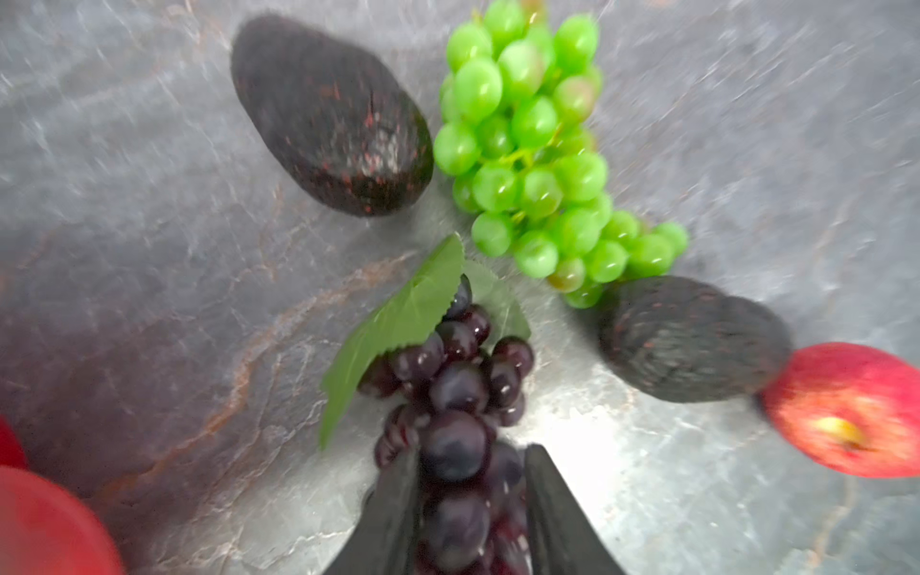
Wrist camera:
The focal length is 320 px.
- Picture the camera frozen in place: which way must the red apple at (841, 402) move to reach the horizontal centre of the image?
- Left
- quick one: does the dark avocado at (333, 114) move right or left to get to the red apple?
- Right
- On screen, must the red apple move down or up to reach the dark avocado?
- Up
